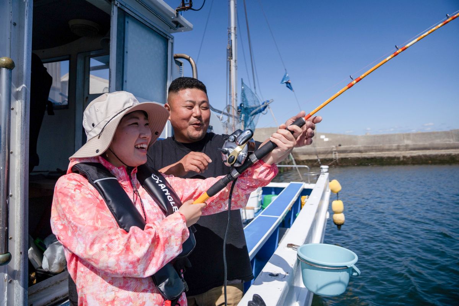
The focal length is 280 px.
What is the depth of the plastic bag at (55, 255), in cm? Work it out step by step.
Opposite edges: (56, 241), (56, 273)
Actual size ≈ 32.9 cm
Apparent size = 273 - 241 = 32 px
Depth = focal length * actual size / apparent size = 280 * 32.9 / 32 = 287.9 cm
